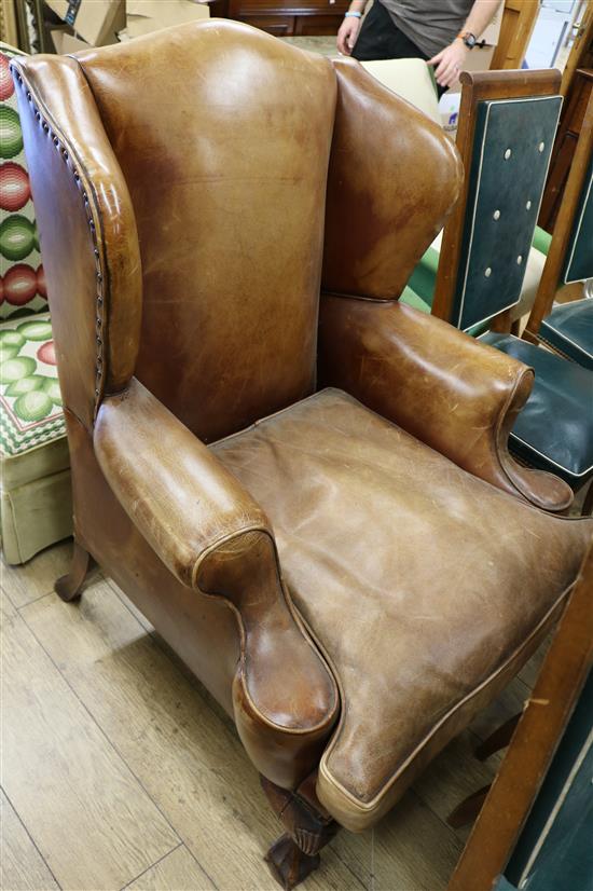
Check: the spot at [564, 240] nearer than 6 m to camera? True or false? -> True
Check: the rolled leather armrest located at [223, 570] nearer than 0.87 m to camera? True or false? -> False
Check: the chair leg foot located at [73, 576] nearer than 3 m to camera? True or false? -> True
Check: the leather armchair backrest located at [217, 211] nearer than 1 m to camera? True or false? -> False
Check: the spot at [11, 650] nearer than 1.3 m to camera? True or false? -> False
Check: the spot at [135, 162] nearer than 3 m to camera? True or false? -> True
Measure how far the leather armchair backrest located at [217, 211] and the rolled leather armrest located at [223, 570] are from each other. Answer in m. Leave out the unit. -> 0.64
